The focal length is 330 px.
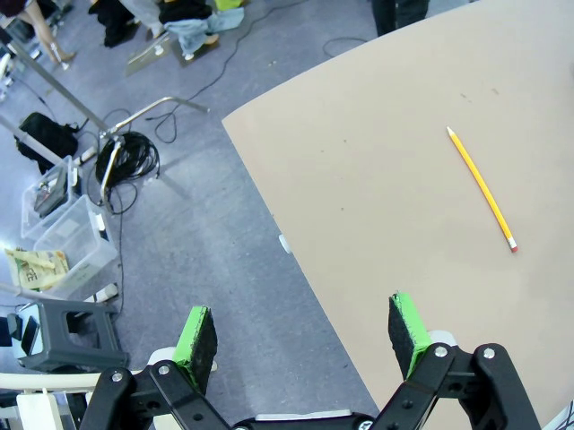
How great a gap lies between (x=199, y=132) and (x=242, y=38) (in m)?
0.73

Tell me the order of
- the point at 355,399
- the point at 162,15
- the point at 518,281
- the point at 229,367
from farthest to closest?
the point at 162,15 > the point at 229,367 > the point at 355,399 > the point at 518,281

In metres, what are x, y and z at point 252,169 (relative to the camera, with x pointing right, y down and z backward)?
(-0.045, -0.065, -0.427)

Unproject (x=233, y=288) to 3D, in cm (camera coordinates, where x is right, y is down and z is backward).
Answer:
(-21.5, 28.2, -129.8)

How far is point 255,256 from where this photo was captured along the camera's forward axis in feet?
4.34

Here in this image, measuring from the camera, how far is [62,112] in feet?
7.05

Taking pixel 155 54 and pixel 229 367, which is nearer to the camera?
pixel 229 367

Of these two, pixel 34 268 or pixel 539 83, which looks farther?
pixel 34 268

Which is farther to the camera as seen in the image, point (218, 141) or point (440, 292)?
point (218, 141)

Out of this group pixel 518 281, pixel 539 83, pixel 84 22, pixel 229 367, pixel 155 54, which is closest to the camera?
pixel 518 281

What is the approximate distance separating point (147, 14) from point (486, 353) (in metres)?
2.61

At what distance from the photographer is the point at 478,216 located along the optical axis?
338 mm

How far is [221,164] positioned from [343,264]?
1.26 meters

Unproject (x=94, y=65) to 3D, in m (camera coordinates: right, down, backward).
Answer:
(-1.654, -1.324, -2.250)

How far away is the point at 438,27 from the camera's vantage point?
44.6cm

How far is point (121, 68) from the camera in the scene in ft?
6.84

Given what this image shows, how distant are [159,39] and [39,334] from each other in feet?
6.94

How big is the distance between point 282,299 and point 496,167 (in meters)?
1.00

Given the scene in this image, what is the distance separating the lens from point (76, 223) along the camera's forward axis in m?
1.54

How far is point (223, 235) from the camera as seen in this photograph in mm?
1393

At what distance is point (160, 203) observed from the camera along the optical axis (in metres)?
1.54

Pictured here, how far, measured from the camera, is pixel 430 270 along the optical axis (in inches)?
13.11

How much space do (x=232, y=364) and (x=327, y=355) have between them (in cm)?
37.7
